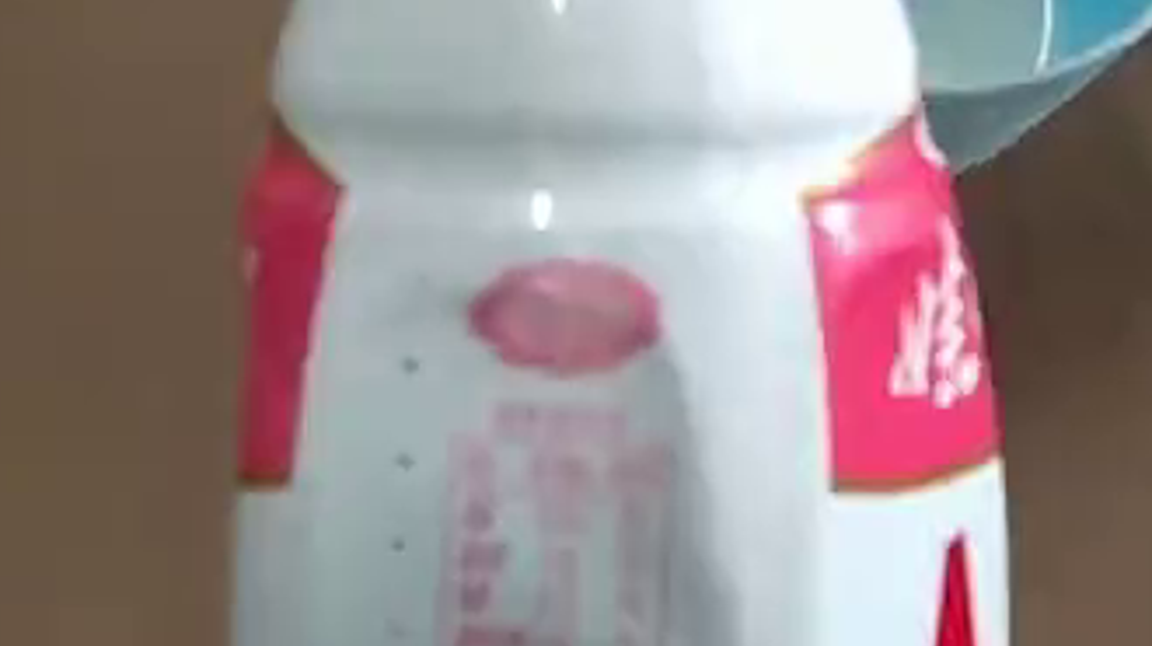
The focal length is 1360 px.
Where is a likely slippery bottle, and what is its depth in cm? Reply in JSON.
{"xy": [623, 508], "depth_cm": 8.4}
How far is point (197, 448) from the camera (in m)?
0.237
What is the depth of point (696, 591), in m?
0.084
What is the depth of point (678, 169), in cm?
8.5
